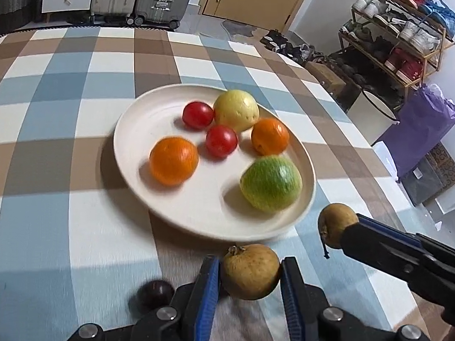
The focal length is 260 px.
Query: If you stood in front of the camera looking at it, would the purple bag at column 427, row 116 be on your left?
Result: yes
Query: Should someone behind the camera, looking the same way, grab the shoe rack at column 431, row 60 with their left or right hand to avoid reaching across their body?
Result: right
